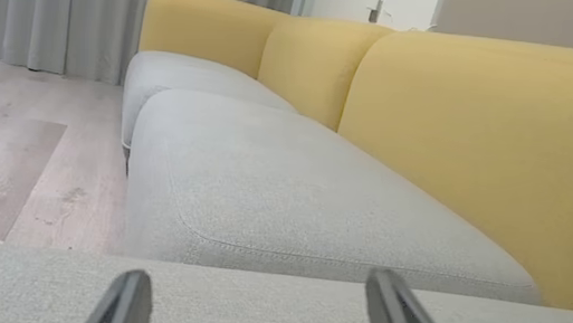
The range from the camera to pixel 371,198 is 0.85 meters.
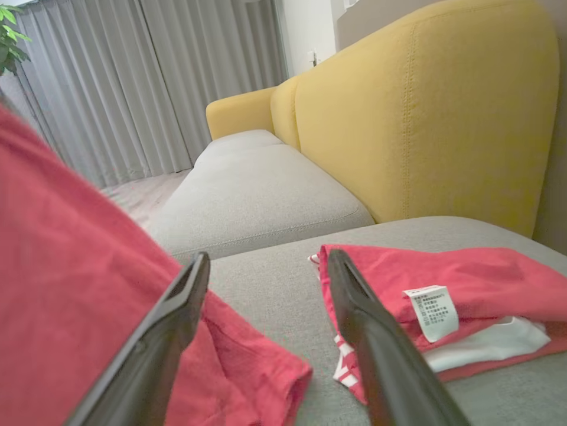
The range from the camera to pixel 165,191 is 2.68 meters.
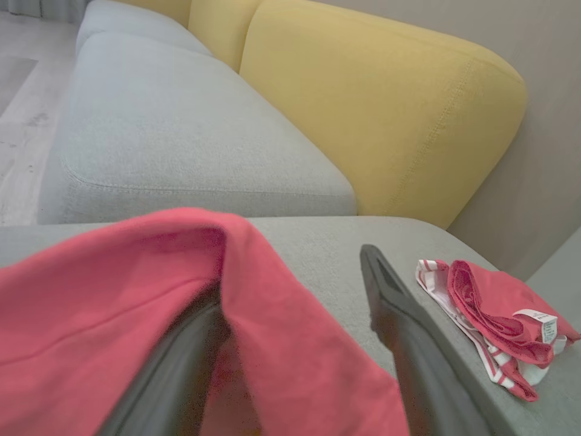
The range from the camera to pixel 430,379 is 0.06 meters.
